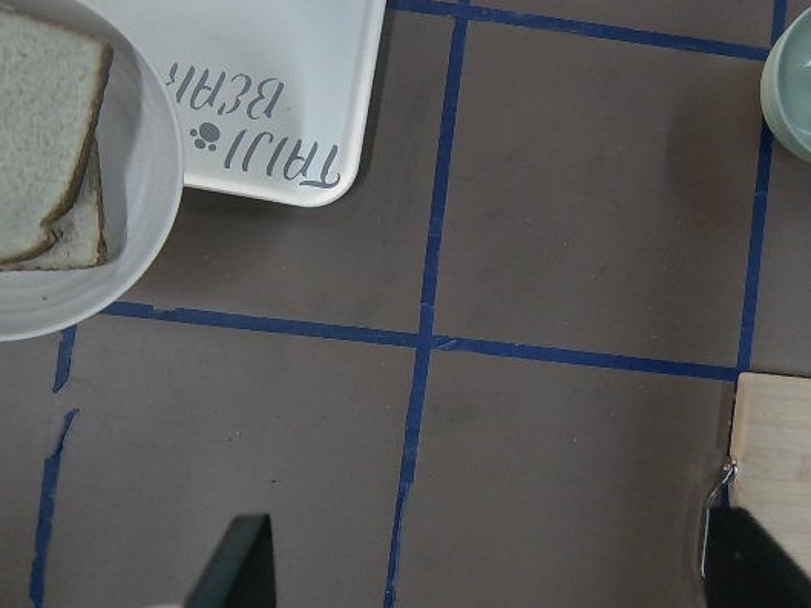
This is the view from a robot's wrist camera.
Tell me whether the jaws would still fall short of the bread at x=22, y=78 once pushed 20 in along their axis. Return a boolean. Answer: False
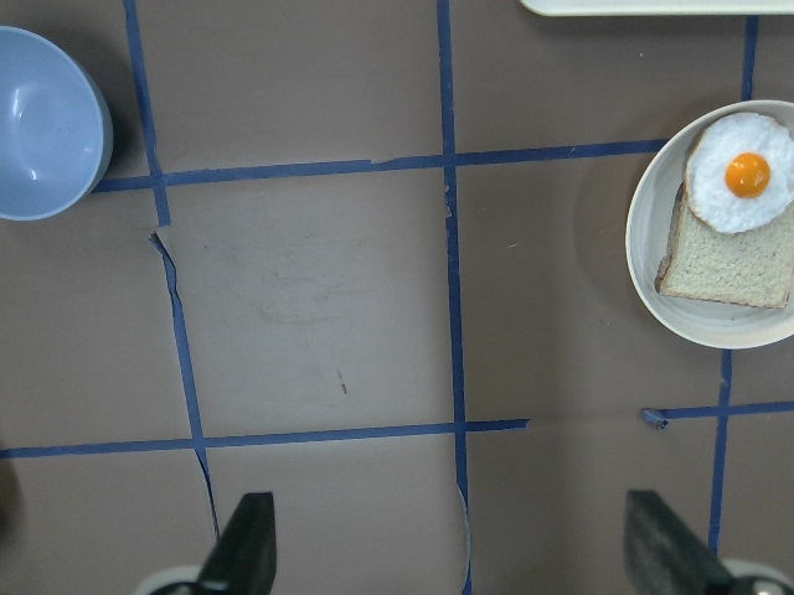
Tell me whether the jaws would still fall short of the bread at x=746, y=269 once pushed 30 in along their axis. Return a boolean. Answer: False
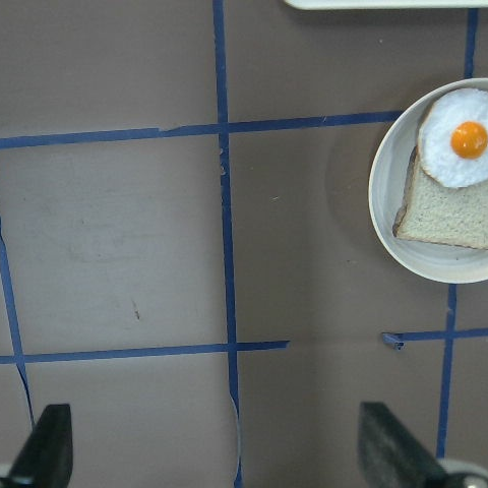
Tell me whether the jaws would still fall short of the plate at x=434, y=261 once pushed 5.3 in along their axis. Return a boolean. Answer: True
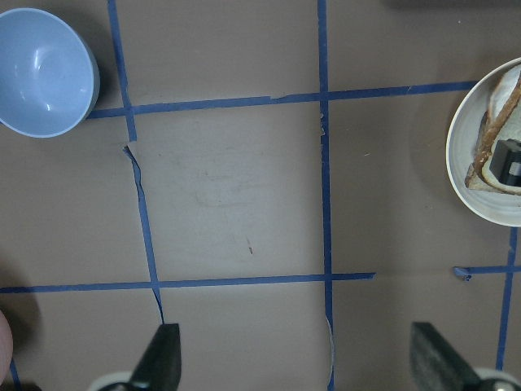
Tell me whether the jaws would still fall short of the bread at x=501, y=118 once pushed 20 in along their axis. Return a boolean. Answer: False
